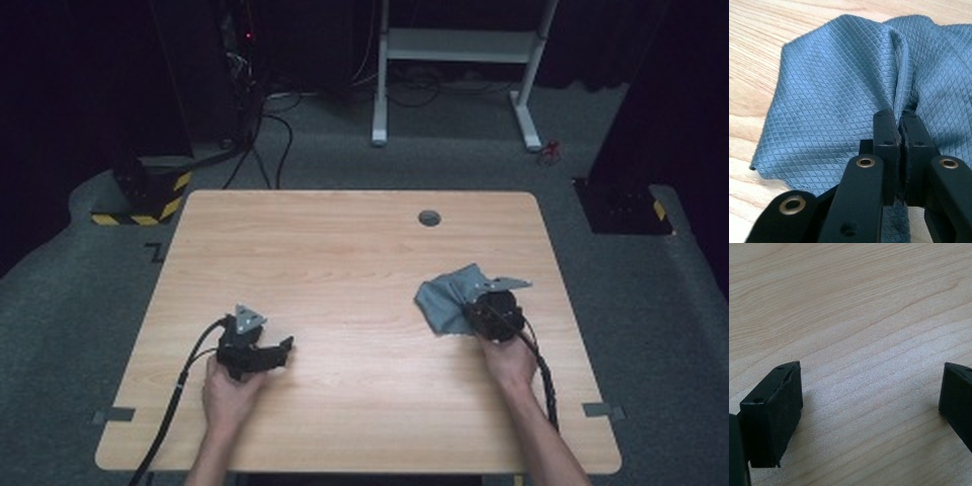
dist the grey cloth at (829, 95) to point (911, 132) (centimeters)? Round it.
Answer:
5 centimeters
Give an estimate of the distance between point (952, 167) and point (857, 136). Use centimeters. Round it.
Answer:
5 centimeters
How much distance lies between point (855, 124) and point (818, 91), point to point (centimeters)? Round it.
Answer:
3 centimeters
